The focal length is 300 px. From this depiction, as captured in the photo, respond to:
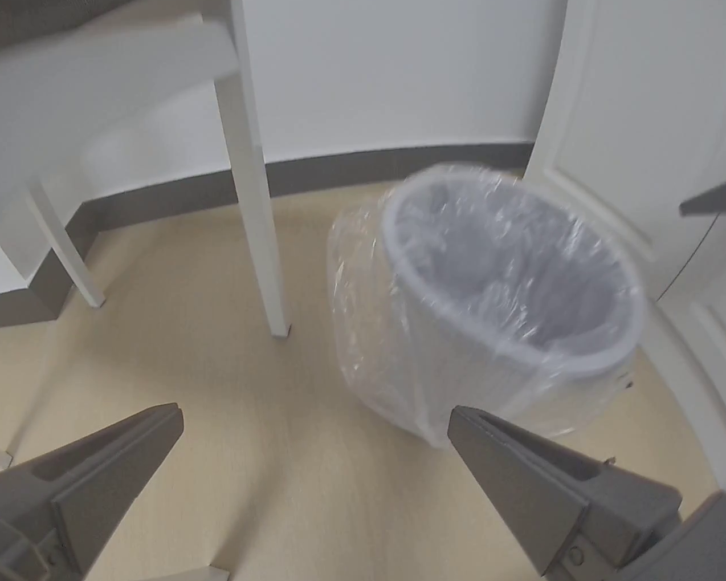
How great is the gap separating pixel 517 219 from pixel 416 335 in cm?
20.2

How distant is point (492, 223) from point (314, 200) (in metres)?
0.482

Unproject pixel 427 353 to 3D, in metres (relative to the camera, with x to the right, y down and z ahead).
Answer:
(0.043, 0.041, 0.193)

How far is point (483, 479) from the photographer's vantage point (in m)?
0.078

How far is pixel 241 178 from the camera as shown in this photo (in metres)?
0.243

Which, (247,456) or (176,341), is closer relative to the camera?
(247,456)

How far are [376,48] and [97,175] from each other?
2.267ft

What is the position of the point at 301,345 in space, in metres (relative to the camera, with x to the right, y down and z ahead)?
(-0.090, 0.082, 0.427)

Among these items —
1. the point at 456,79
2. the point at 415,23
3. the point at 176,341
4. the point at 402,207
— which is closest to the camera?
the point at 402,207

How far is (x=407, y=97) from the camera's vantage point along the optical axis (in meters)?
0.617

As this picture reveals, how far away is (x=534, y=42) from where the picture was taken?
58.7 centimetres

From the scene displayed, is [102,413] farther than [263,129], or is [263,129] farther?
[263,129]

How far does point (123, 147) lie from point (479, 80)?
34.44 inches

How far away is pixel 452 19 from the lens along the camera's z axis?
500 mm

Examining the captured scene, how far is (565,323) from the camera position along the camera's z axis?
0.919 ft

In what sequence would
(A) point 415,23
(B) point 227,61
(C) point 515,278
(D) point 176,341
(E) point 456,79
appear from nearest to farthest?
(B) point 227,61
(C) point 515,278
(D) point 176,341
(A) point 415,23
(E) point 456,79

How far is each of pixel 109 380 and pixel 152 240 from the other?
13.69 inches

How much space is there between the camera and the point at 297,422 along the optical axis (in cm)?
35.1

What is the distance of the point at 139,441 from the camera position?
6.3 centimetres

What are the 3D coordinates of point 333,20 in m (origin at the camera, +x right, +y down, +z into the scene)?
(-0.037, -0.530, 0.440)

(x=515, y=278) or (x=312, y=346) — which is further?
(x=312, y=346)

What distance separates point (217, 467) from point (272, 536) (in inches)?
4.08

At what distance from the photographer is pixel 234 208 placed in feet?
2.120
